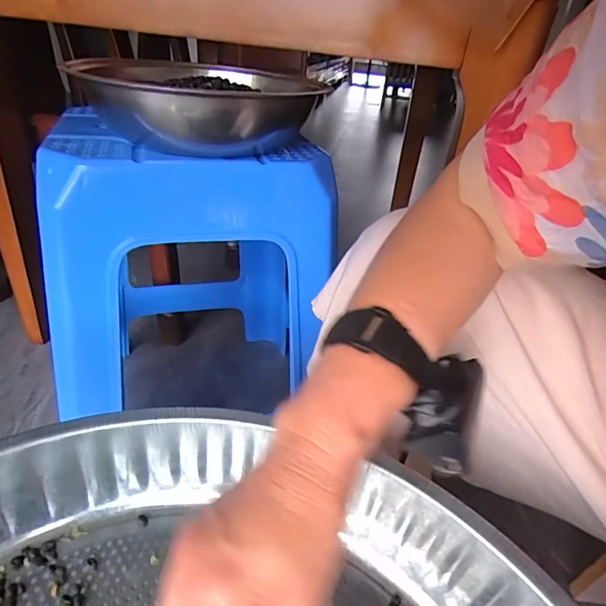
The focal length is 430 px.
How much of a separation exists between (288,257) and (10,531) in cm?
32.4

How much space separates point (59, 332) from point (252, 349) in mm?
494

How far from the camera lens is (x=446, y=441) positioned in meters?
0.22

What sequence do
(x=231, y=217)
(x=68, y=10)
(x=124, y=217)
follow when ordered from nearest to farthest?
1. (x=124, y=217)
2. (x=231, y=217)
3. (x=68, y=10)

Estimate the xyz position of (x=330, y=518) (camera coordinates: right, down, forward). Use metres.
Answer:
(0.012, 0.093, 0.186)

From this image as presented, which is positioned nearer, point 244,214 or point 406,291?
point 406,291

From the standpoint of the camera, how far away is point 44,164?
381 mm

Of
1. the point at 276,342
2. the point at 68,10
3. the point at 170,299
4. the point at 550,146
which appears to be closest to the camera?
the point at 550,146

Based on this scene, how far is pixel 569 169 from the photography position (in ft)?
0.69

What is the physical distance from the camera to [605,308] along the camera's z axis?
0.31 metres

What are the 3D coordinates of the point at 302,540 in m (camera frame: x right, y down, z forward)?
(0.000, 0.100, 0.181)

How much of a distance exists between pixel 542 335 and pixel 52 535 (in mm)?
370

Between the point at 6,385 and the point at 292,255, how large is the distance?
2.064 ft

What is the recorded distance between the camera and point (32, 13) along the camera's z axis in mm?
597

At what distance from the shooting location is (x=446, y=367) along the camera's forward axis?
245mm

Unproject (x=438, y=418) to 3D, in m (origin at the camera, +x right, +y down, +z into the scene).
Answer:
(0.072, 0.062, 0.230)

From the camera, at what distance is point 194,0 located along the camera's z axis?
67.2 centimetres

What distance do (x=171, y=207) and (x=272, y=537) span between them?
0.36 metres

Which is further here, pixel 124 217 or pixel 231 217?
pixel 231 217

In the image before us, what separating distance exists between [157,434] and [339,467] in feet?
0.57

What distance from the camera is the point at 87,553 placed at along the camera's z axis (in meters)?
0.29

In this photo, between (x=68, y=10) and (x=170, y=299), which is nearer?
(x=68, y=10)

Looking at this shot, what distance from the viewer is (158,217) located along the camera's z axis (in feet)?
1.50
